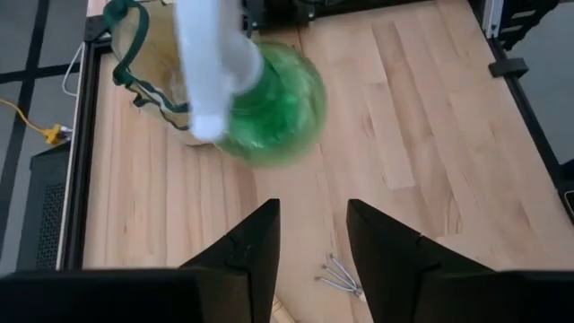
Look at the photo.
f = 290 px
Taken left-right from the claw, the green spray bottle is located 2.7 cm to the left.
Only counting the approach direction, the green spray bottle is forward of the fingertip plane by 5.4 cm.
